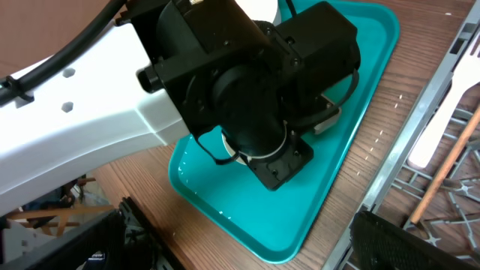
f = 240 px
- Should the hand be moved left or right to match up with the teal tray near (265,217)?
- Right.
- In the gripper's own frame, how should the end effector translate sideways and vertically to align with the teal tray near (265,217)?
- Right by 4.3 cm / down by 21.4 cm.
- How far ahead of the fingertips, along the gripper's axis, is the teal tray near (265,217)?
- 22.8 cm.
